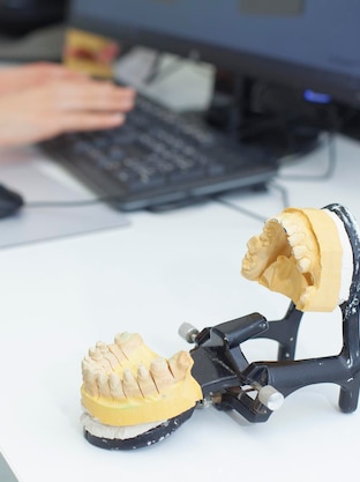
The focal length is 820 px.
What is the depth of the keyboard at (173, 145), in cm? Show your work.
Opposite edges: (41, 145), (277, 167)
Real size ≈ 25.8 cm
Size in pixels = √((277 − 41)² + (167 − 145)²) = 237 px
Distance from the camera = focal length × real size / size in pixels = 820 × 25.8 / 237 = 89.3 cm
